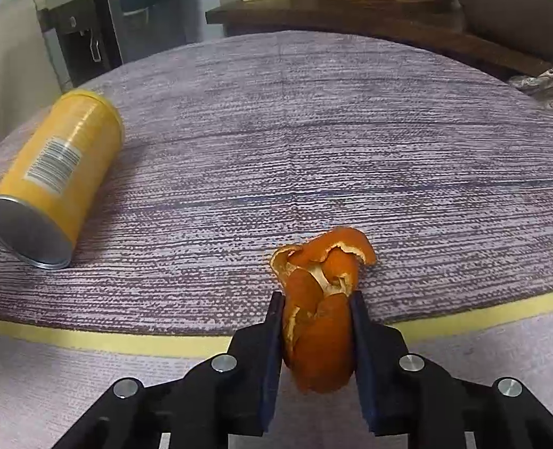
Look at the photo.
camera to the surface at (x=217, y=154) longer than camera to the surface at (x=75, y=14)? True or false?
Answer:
False.
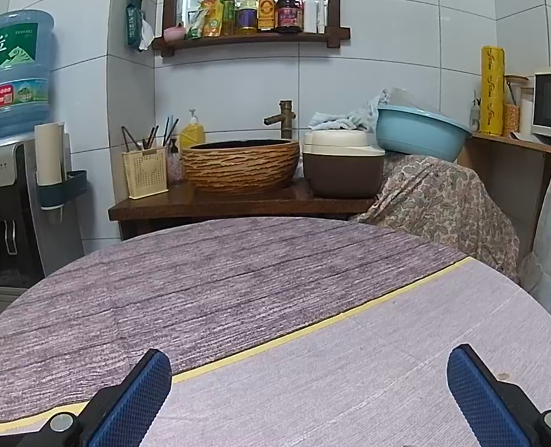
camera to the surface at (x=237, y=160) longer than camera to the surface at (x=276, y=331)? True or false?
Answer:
True.
